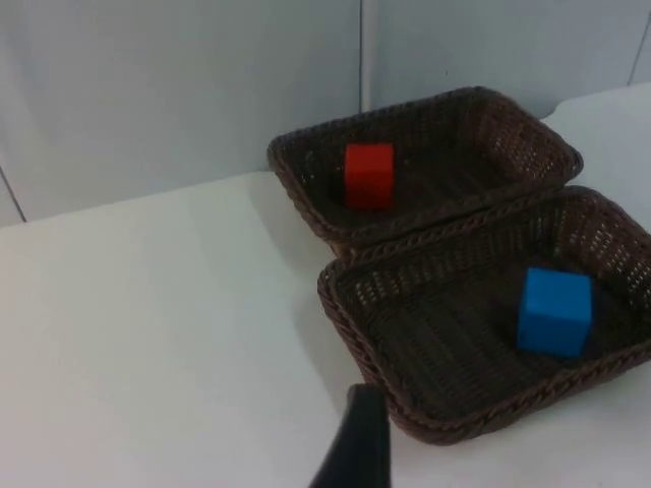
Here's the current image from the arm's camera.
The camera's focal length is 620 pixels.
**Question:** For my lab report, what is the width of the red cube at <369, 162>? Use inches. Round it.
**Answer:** 2

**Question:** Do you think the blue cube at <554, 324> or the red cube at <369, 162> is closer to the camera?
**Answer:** blue cube

